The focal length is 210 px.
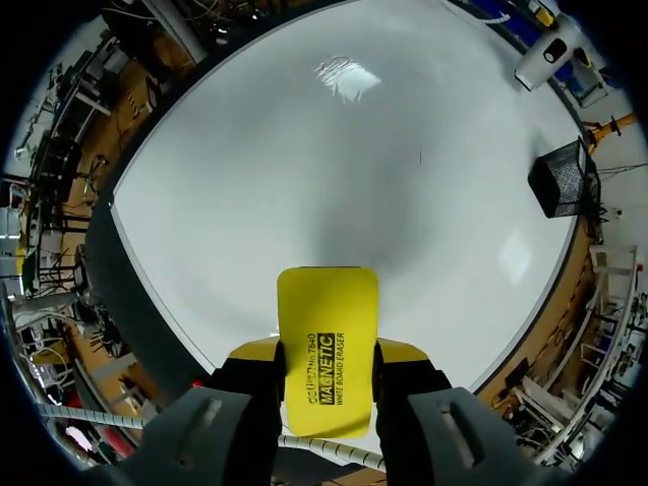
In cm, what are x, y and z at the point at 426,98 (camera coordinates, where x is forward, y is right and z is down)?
(19.3, 12.2, -17.6)

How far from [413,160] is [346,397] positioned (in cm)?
20.8

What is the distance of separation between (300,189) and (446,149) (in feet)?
0.53

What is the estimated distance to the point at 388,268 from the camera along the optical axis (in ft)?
0.63

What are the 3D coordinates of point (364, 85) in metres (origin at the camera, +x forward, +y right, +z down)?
(0.198, 0.046, -0.184)

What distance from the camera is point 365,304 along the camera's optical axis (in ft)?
0.30

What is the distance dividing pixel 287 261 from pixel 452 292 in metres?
0.17

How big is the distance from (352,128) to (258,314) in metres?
0.21

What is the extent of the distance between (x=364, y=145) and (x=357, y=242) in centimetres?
9.7

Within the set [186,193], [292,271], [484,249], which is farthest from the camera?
[186,193]

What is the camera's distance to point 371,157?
195 mm

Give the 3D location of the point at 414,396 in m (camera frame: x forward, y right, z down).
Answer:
(0.052, 0.029, 0.049)

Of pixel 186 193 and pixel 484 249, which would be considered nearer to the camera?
pixel 484 249

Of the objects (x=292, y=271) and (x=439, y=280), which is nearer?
(x=292, y=271)

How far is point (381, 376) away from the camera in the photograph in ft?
0.22

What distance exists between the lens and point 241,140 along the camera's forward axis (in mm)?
205

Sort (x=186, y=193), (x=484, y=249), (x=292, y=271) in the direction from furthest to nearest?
(x=186, y=193) > (x=484, y=249) > (x=292, y=271)

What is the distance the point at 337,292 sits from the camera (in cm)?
9.5

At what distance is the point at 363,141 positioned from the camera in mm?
196

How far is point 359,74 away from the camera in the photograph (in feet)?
0.65

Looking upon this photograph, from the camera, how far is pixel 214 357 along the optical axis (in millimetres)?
201

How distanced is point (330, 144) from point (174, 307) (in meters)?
0.26
